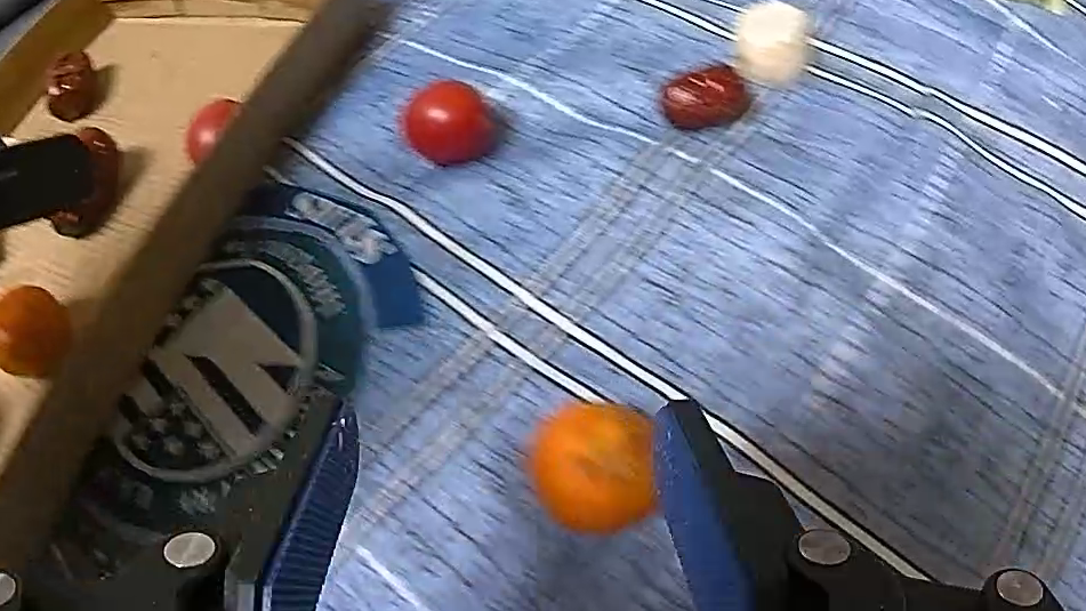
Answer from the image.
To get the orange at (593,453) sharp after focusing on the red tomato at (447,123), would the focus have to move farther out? No.
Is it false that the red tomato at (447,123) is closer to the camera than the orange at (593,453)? Yes.
